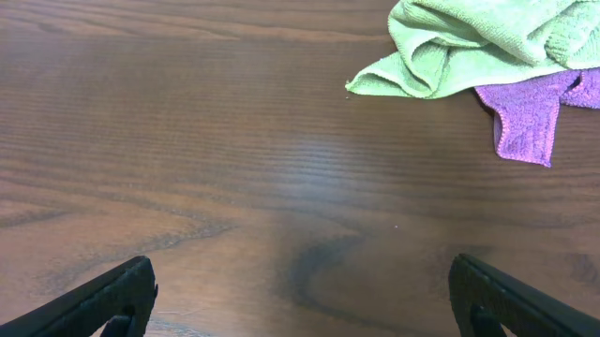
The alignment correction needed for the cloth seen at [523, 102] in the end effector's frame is 15.6 centimetres right and 2.5 centimetres up.
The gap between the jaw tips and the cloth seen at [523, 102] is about 21.0 centimetres.
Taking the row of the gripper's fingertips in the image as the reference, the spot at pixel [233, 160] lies above it.
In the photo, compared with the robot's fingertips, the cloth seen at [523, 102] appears higher.
